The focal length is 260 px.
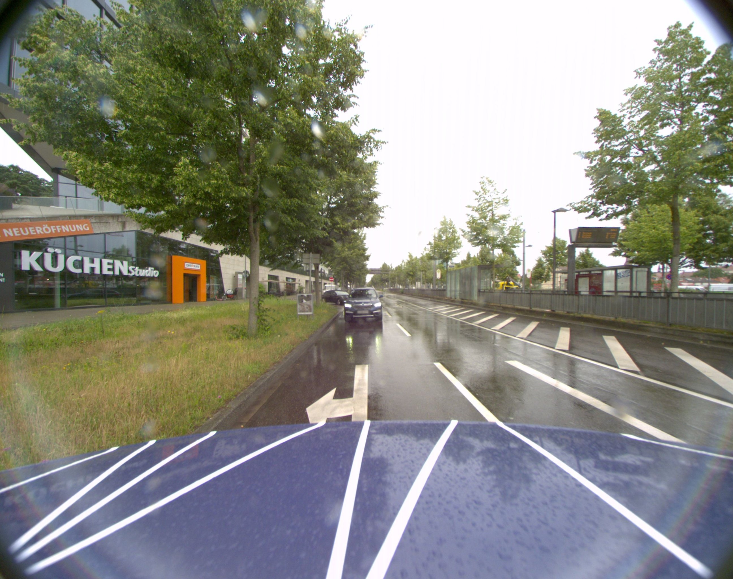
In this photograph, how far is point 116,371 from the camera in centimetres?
433

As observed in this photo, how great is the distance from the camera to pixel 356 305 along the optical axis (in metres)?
12.0

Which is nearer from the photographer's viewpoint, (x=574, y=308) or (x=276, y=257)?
(x=574, y=308)

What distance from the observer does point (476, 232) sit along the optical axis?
17.0 meters

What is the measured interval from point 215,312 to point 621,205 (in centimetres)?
1741

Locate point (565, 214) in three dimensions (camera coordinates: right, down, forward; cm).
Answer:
(861, -340, 1122)

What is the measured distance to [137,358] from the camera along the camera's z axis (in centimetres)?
512

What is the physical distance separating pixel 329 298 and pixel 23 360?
67.4ft

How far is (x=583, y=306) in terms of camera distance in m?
9.57

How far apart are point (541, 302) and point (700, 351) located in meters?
6.18

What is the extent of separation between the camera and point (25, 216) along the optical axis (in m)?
13.5

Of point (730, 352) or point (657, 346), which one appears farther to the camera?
point (657, 346)

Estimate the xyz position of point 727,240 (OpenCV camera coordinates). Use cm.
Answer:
(3198, -458, 2290)

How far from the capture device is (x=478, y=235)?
1657 centimetres

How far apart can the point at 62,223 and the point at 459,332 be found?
68.7ft

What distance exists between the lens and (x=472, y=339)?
8.14m

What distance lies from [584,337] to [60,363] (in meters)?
13.3

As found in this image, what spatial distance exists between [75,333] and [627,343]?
15.1 metres

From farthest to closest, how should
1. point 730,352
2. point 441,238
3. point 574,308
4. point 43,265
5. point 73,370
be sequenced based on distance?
point 441,238 > point 43,265 > point 574,308 > point 730,352 > point 73,370

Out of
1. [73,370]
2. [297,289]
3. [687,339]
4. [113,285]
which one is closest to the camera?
[73,370]

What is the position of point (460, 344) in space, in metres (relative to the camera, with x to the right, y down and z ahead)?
(2.69, 1.51, 7.48)

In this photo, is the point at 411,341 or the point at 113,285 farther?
the point at 113,285

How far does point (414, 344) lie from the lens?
7.57 m
